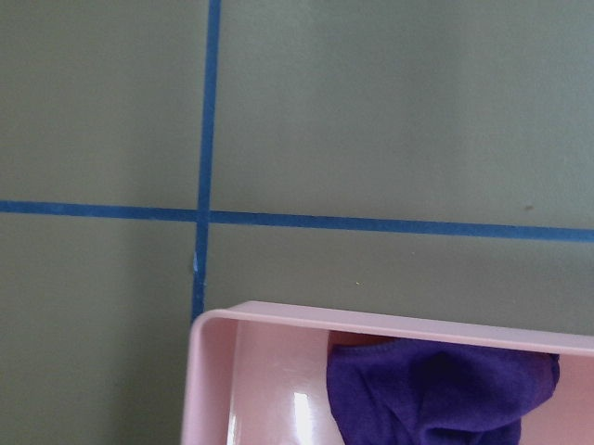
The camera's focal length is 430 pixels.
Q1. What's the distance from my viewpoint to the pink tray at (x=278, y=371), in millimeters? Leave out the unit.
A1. 337

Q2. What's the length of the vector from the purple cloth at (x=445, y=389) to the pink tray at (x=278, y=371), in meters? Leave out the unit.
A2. 0.124

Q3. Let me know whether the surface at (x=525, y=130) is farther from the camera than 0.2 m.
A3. Yes

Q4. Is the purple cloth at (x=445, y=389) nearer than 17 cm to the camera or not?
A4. No

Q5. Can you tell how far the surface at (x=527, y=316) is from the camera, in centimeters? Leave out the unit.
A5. 33.8

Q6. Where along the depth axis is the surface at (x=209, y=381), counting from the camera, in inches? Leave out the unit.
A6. 10.6

